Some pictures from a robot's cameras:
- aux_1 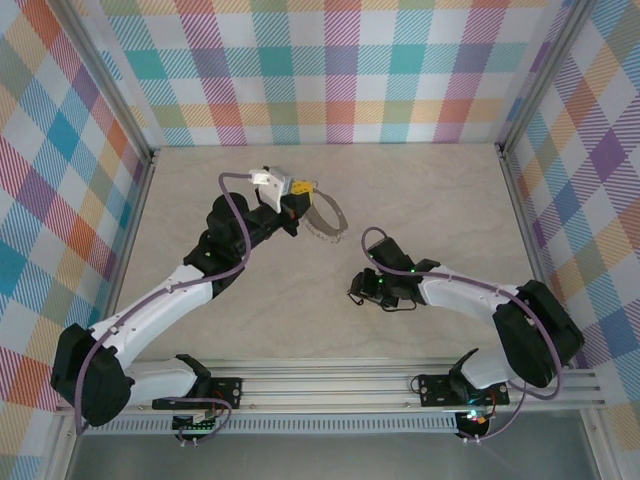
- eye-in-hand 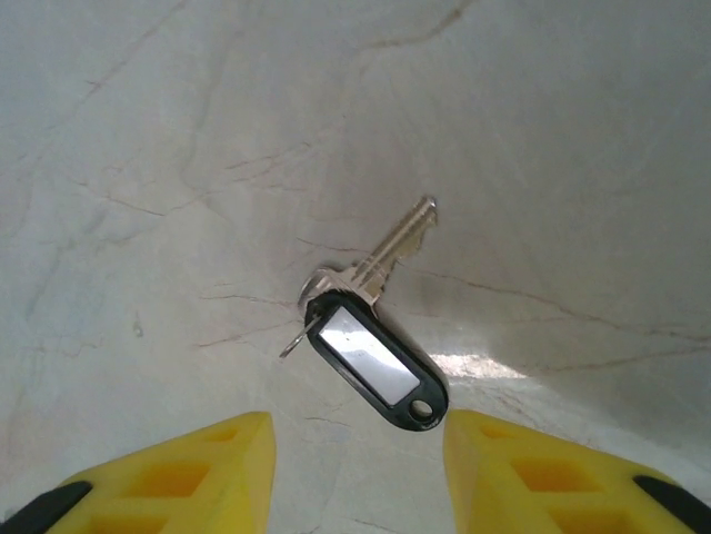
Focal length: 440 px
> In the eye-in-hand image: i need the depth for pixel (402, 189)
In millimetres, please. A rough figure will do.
about 108 mm
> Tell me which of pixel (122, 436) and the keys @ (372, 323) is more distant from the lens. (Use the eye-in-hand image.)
pixel (122, 436)
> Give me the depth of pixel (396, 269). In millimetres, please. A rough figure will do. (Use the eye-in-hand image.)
about 115 mm
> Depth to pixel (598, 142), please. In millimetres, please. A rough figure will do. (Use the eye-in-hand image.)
about 86 mm
